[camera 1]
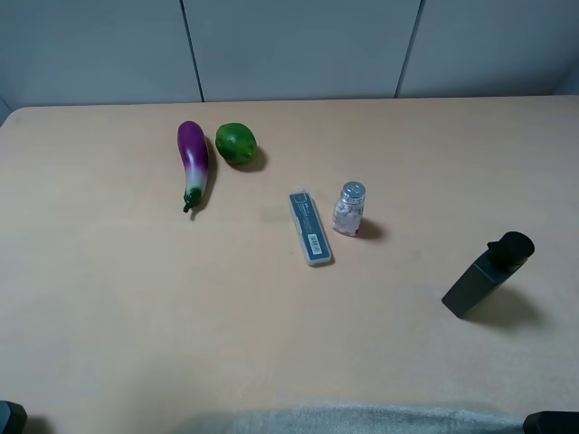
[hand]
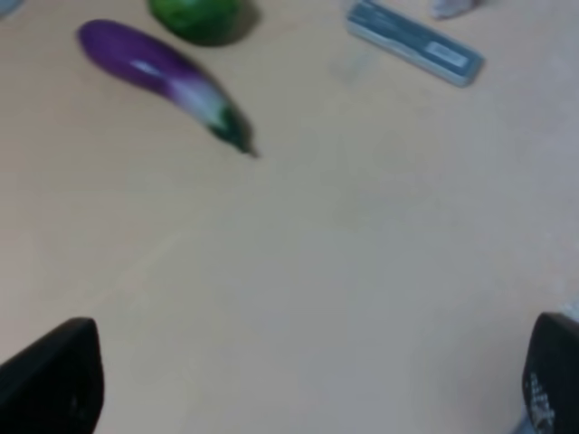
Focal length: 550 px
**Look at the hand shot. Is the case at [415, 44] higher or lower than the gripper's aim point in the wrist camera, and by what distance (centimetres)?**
A correction of 3 cm up.

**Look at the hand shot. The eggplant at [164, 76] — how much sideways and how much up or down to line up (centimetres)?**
Translate 11 cm left and 0 cm up.

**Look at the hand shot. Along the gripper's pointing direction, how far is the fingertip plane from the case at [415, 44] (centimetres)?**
Estimated 40 cm.

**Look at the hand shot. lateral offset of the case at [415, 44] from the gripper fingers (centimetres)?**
Close to 11 cm right.

